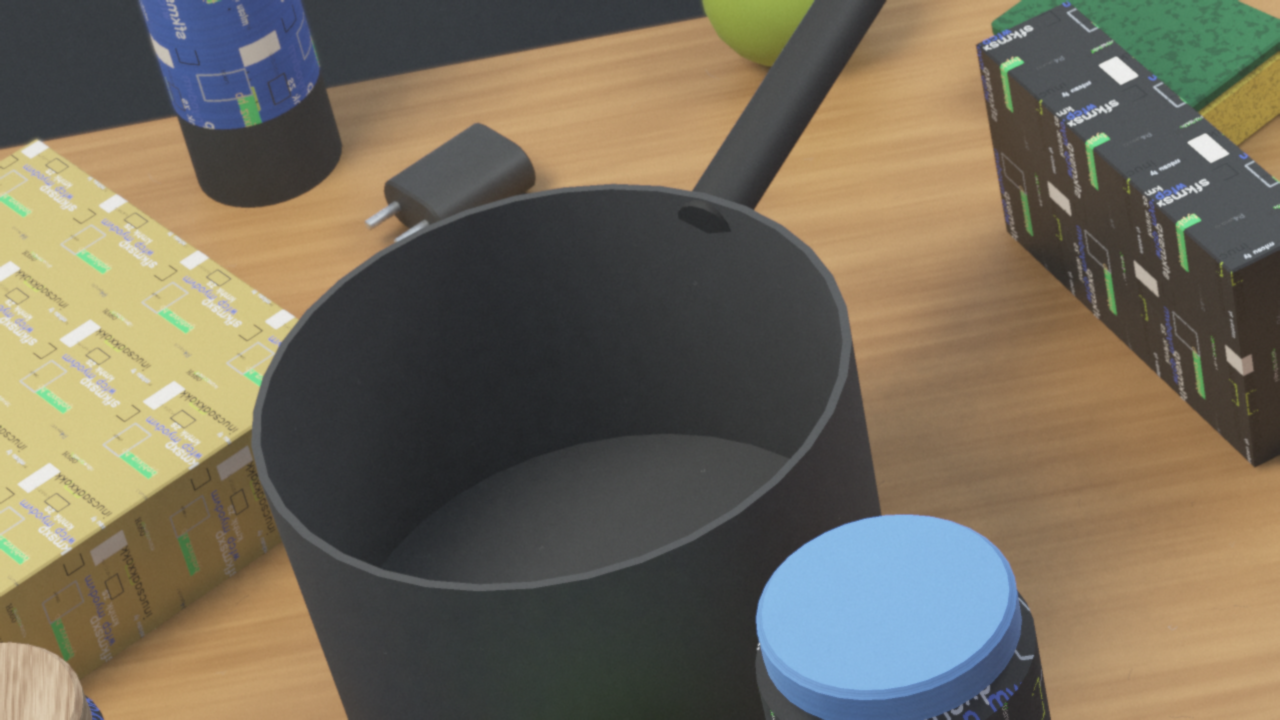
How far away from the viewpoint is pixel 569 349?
148.6 centimetres

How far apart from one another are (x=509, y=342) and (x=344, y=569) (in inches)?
7.06

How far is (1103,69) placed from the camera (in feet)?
4.865

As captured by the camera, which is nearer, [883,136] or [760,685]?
[760,685]

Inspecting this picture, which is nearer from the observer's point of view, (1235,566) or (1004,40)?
(1235,566)

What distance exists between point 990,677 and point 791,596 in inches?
2.57

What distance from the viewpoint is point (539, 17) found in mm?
3223

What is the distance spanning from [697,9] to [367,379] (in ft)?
5.799

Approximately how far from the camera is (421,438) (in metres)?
1.482

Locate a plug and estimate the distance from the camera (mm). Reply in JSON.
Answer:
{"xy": [456, 179], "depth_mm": 1618}

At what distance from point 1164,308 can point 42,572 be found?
39.8 cm

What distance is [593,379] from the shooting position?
1.495 m

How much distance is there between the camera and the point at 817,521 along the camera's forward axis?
133.7 centimetres

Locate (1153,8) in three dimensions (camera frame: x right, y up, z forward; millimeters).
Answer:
(196, 134, 1597)

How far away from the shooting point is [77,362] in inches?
59.89

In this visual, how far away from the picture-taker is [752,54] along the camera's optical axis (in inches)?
64.88

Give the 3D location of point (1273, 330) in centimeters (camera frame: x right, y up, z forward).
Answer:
(21.3, 1.0, 141.1)

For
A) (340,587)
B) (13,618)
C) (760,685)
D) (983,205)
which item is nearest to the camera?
(760,685)
